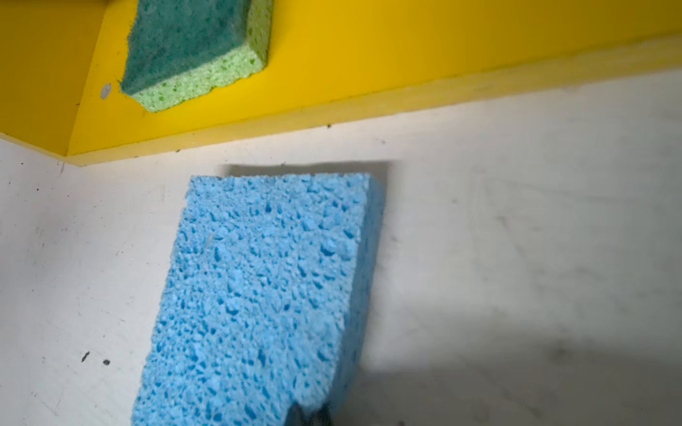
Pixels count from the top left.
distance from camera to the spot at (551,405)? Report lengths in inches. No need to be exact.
Maybe 3 in.
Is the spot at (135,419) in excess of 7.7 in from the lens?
No.
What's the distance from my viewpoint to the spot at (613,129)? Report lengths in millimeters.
Around 85 mm.
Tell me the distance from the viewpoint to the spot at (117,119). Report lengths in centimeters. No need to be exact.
Depth: 17 cm.
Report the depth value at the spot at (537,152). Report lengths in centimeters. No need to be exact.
Looks like 9 cm.
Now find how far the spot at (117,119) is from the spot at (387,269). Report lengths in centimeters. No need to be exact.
They're about 17 cm apart.
